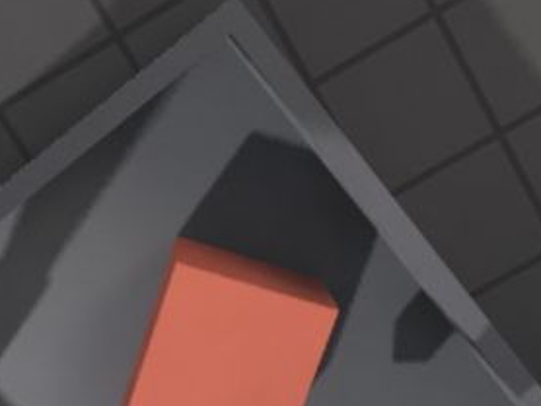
Going straight from the tray at [69, 346] to the block at [222, 372] covers 4 cm.
From the viewpoint of this photo, the block at [222, 372] is 14 cm away.
The distance from the camera to the tray at [69, 346] is 16 cm.
The straight-line distance between the surface at [312, 226] and the surface at [353, 305] is 2 cm.
The distance between the lens and the surface at [312, 226] is 16 cm.
The surface at [411, 278] appears at a camera distance of 16 cm.
The distance between the lens and the surface at [2, 290] is 15 cm.
